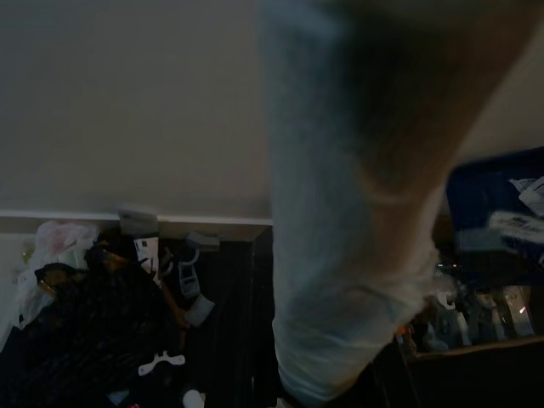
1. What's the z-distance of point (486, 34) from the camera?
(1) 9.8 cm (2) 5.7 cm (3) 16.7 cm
1
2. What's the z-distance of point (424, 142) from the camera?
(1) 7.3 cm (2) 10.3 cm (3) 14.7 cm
1
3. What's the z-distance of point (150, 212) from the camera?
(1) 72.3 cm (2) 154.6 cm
1
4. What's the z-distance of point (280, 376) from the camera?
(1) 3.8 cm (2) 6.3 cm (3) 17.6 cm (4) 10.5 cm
2
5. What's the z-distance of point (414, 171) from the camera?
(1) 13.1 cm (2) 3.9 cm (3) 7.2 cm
3
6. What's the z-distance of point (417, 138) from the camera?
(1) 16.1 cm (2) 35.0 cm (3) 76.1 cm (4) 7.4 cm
4
